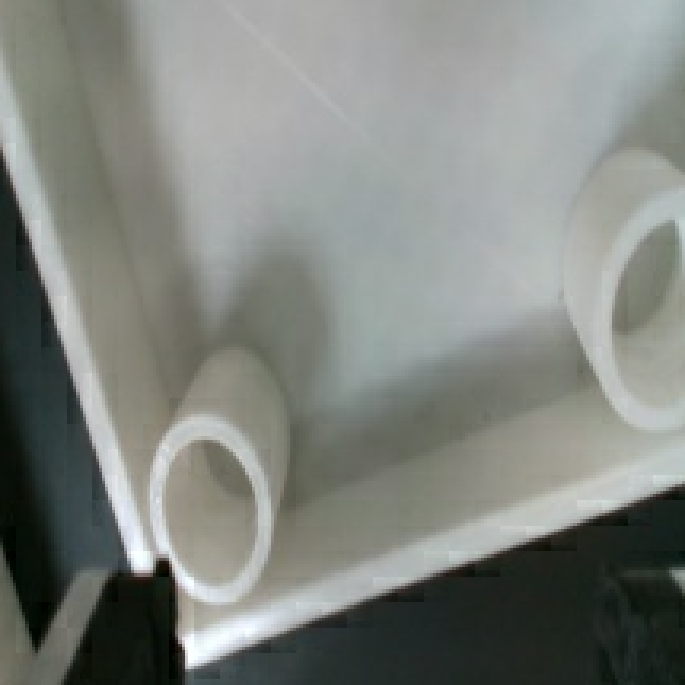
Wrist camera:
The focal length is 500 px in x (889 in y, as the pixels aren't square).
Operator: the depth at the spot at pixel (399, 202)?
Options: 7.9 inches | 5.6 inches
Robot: 5.6 inches
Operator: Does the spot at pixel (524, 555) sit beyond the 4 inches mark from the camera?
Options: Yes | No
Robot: Yes
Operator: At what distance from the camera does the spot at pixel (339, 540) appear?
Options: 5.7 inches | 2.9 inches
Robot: 5.7 inches
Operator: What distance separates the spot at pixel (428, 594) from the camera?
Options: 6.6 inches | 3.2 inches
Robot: 6.6 inches
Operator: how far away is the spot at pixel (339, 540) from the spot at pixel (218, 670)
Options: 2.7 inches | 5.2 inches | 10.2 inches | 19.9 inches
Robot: 2.7 inches
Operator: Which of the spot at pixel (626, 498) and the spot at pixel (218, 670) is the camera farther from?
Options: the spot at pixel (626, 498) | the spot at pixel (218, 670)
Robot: the spot at pixel (218, 670)
